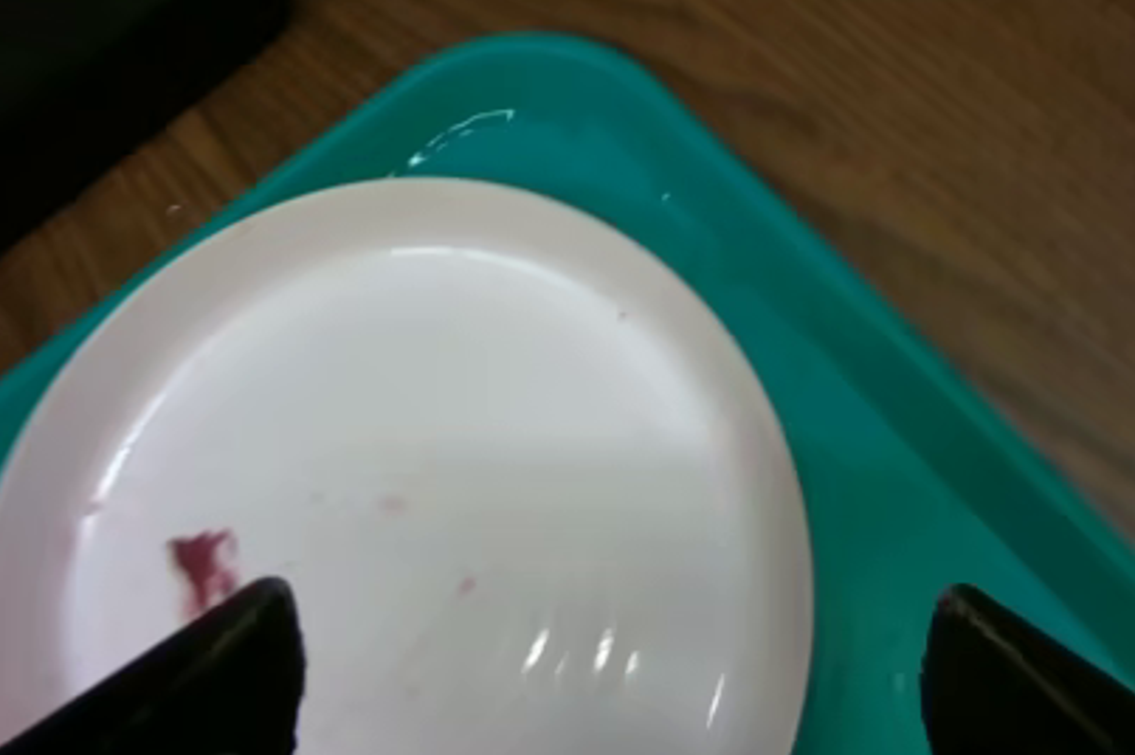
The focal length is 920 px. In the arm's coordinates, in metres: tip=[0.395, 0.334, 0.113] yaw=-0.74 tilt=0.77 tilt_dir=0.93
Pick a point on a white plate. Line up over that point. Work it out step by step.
White plate: at (392, 471)
Spot straight below the gripper: (657, 626)
Gap right in the picture ≈ -0.064 m
Gap up in the picture ≈ 0.035 m
Picture right, in the arm's axes = (cos(yaw), sin(yaw)) = (cos(-0.74), sin(-0.74)) = (0.738, -0.674)
Picture up, in the arm's axes = (-sin(yaw), cos(yaw)) = (0.674, 0.738)
Move = gap right × picture right + gap up × picture up = -0.064 × (0.738, -0.674) + 0.035 × (0.674, 0.738) = (-0.024, 0.069) m
New position = tip + move = (0.395, 0.334) + (-0.024, 0.069) = (0.371, 0.403) m
Distance to move = √((-0.024)² + 0.069²) = 0.073 m
Lined up already (within 0.02 m)? 0.073 ≥ 0.02, so no
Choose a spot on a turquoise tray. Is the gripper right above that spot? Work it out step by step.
Turquoise tray: at (899, 497)
Spot straight below the gripper: (657, 626)
Gap right in the picture ≈ 0.055 m
Gap up in the picture ≈ 0.029 m
Picture right, in the arm's axes = (cos(yaw), sin(yaw)) = (cos(-0.74), sin(-0.74)) = (0.738, -0.674)
Picture up, in the arm's axes = (-sin(yaw), cos(yaw)) = (0.674, 0.738)
Move = gap right × picture right + gap up × picture up = 0.055 × (0.738, -0.674) + 0.029 × (0.674, 0.738) = (0.060, -0.016) m
New position = tip + move = (0.395, 0.334) + (0.060, -0.016) = (0.455, 0.318) m
Distance to move = √(0.060² + (-0.016)²) = 0.062 m
Lined up (within 0.02 m)? 0.062 ≥ 0.02, so no
